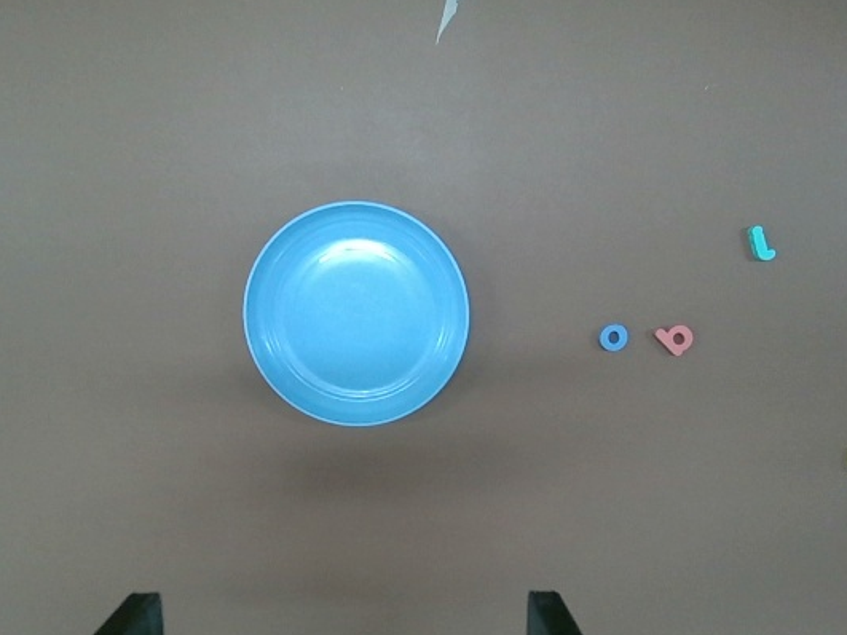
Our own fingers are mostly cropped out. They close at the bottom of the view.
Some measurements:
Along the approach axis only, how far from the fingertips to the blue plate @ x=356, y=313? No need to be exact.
0.40 m
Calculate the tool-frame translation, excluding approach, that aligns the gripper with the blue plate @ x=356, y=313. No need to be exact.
left 0.02 m, then up 0.08 m
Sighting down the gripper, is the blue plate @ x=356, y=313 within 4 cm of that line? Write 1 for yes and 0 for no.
0
